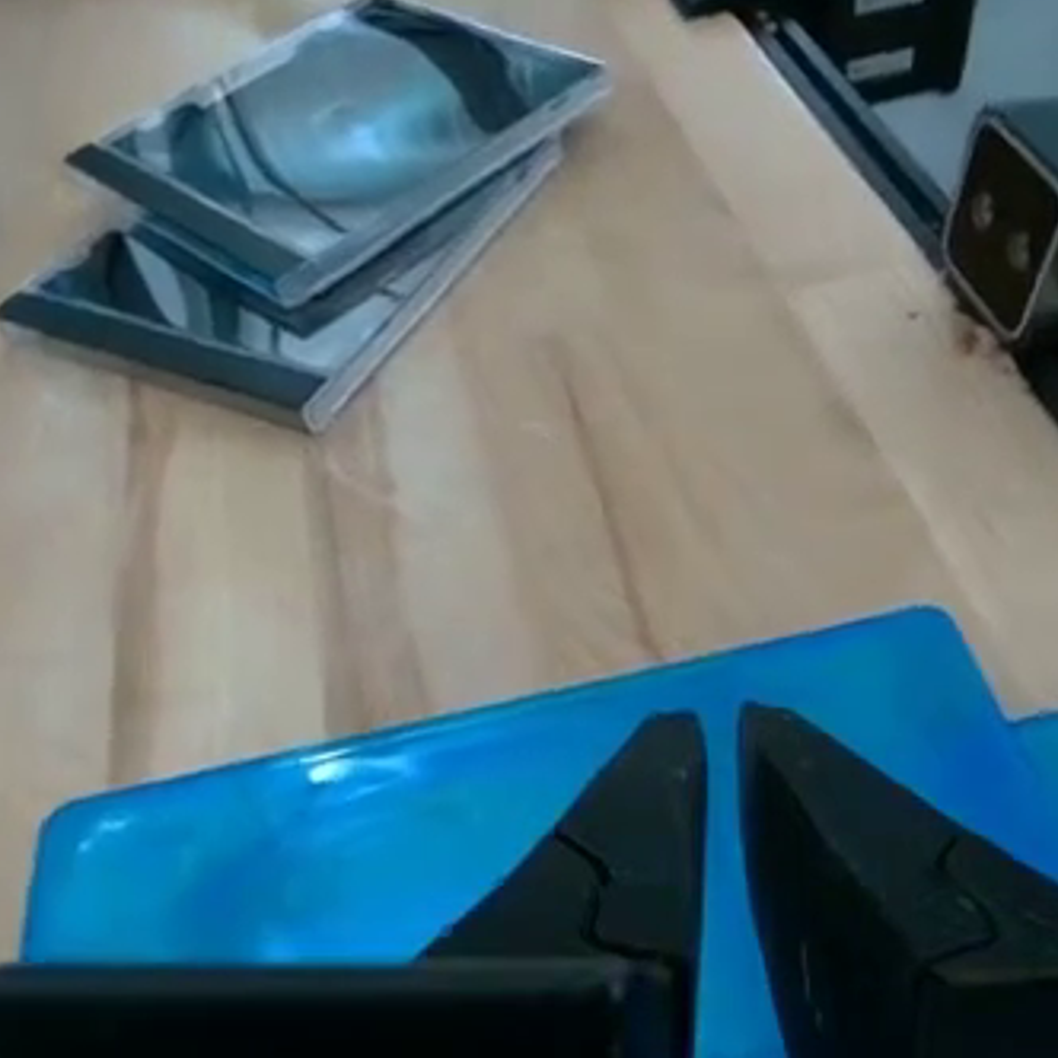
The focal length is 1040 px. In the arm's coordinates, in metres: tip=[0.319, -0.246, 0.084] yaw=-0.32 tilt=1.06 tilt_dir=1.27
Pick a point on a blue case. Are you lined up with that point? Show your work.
Blue case: at (297, 858)
Where the gripper would land if it went straight down: (697, 1002)
Offset right in the picture ≈ -0.067 m
Offset up in the picture ≈ 0.019 m
Picture right, in the arm's axes = (cos(yaw), sin(yaw)) = (cos(-0.32), sin(-0.32)) = (0.949, -0.315)
Picture up, in the arm's axes = (-sin(yaw), cos(yaw)) = (0.315, 0.949)
Move = offset right * picture right + offset up * picture up = -0.067 * (0.949, -0.315) + 0.019 * (0.315, 0.949) = (-0.058, 0.039) m
Target = tip + move = (0.319, -0.246) + (-0.058, 0.039) = (0.261, -0.207) m
Distance to move = sqrt((-0.058)^2 + 0.039^2) = 0.070 m
Lined up (within 0.02 m)? 0.070 >= 0.02, so no
